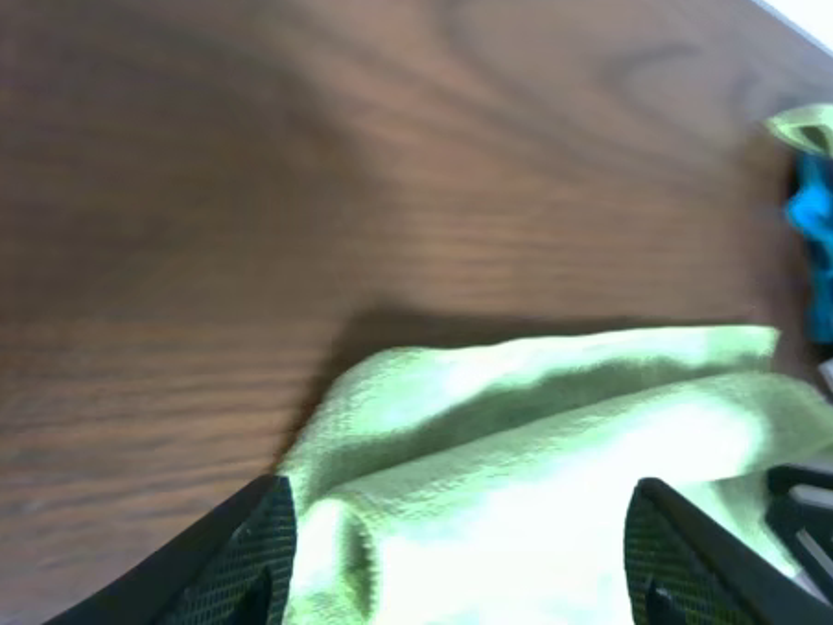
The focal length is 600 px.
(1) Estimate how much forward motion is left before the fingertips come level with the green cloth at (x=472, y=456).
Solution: Roughly 0.067 m ahead of the tips.
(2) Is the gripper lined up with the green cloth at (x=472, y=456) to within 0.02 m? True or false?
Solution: False.
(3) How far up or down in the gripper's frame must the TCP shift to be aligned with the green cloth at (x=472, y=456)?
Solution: You'd move 0.048 m down.
